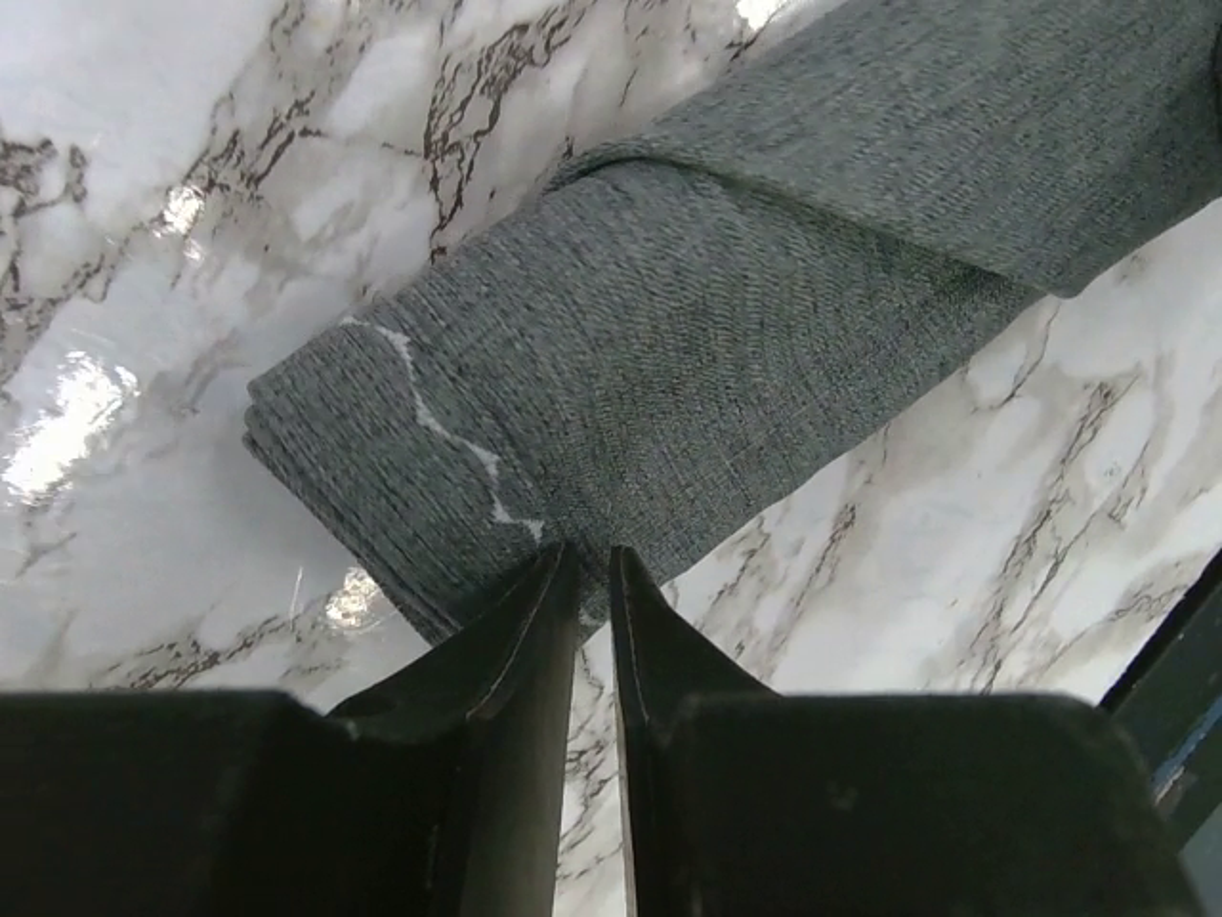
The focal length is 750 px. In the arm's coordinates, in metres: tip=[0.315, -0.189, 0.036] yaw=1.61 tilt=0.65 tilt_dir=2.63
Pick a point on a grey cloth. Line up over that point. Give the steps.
Grey cloth: pixel (745, 281)
Going straight down, the gripper lands at: (584, 561)
Gap right in the image ≈ 0.033 m
Gap up in the image ≈ 0.053 m
Image right, in the arm's axes = (cos(yaw), sin(yaw)) = (cos(1.61), sin(1.61)) = (-0.039, 0.999)
Image up, in the arm's axes = (-sin(yaw), cos(yaw)) = (-0.999, -0.039)
Move = gap right × image right + gap up × image up = 0.033 × (-0.039, 0.999) + 0.053 × (-0.999, -0.039) = (-0.054, 0.031) m
Goal = tip + move = (0.315, -0.189) + (-0.054, 0.031) = (0.261, -0.158) m
Distance to move = √((-0.054)² + 0.031²) = 0.062 m
Lined up before the move (within 0.02 m)? 0.062 ≥ 0.02, so no
